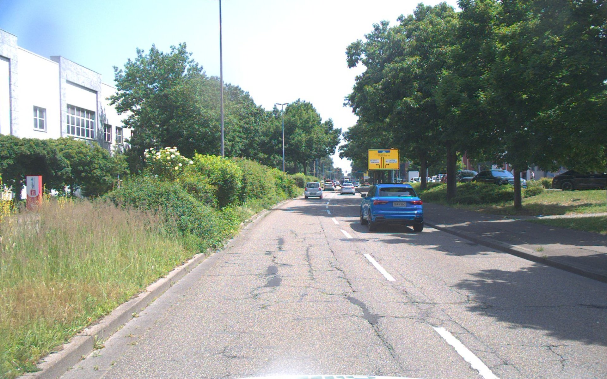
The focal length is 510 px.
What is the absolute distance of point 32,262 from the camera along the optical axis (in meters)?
6.62

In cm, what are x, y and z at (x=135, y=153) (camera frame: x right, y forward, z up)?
(-1861, 5498, 333)

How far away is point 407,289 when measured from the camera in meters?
7.59

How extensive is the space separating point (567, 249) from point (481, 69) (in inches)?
514

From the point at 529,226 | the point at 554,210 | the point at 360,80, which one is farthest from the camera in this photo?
the point at 360,80

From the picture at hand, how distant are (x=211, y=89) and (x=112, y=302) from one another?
59099 millimetres

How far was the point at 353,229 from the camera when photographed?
17.5m

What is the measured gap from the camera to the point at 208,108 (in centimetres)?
5407

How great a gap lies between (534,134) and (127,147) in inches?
1850

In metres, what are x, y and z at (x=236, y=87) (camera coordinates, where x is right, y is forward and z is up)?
(-11.27, 79.47, 14.63)

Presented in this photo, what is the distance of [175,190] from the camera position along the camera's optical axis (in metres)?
11.4

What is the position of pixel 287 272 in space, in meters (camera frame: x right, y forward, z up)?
(-0.36, 8.76, -1.41)

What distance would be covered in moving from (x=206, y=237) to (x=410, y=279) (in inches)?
188

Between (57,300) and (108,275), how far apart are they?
4.21ft

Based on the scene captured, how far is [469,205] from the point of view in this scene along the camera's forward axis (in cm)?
2656

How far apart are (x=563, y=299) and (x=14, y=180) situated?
40308 mm

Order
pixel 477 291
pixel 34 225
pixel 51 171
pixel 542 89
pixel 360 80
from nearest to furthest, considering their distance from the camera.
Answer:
pixel 477 291 → pixel 34 225 → pixel 542 89 → pixel 360 80 → pixel 51 171

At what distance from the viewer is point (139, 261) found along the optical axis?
736cm

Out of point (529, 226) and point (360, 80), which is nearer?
point (529, 226)

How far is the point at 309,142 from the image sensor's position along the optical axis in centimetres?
7492

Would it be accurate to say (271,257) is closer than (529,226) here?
Yes

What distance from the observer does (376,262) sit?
10059mm
